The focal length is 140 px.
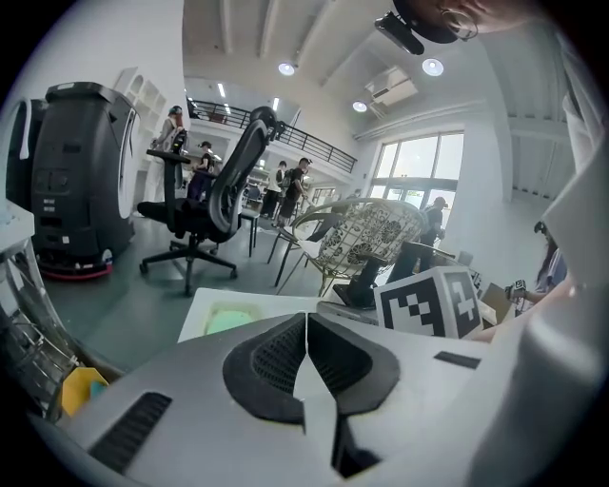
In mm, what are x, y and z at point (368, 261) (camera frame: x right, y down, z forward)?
(94, 28, 202)

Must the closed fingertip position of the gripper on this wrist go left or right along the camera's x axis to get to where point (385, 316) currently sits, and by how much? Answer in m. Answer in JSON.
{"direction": "right", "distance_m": 0.067}

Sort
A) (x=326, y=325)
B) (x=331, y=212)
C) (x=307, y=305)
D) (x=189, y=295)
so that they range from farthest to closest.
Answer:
(x=189, y=295), (x=331, y=212), (x=307, y=305), (x=326, y=325)

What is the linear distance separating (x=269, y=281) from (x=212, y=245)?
0.636m

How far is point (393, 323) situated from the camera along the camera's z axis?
10.6 cm

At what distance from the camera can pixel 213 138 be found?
3793mm

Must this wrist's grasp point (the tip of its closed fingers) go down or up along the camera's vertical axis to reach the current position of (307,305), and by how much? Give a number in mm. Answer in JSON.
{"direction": "down", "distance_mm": 60}

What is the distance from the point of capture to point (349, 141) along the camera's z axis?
5.079 meters

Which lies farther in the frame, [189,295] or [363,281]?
[189,295]

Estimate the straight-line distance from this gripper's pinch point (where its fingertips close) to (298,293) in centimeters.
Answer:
104.4

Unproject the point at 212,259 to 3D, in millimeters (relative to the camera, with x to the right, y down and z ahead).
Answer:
(-652, 118, 908)

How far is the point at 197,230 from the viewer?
0.658m

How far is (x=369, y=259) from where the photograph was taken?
19.9 centimetres

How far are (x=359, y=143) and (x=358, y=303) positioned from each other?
6973 mm

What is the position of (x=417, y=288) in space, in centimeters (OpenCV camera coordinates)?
(9.6, 4.0, 10.2)

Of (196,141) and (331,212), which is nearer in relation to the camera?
(331,212)

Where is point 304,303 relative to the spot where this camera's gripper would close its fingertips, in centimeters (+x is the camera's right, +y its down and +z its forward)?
(-1.0, 5.7, 13.6)

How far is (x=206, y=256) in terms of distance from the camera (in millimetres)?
886

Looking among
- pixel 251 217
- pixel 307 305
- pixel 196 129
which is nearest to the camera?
pixel 307 305

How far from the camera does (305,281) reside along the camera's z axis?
1.326 metres

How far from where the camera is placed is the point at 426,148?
10.280 feet

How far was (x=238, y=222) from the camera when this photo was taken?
903 mm

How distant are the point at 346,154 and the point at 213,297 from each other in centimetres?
659.7

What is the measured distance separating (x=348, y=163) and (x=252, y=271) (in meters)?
6.151

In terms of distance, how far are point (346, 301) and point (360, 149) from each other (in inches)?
276.43

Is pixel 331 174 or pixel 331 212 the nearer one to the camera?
pixel 331 212

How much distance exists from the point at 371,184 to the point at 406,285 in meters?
6.031
